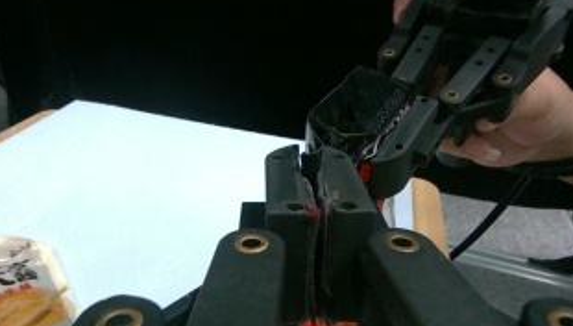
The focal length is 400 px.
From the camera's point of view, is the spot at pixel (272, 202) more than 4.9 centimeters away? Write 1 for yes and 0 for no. 1
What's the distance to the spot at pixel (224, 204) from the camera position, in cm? 42.0 centimeters.
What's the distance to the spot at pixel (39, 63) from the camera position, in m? 1.327 meters.
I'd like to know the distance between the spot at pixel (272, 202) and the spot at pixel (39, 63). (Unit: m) 1.541 meters.
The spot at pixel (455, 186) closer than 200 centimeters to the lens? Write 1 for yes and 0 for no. 1
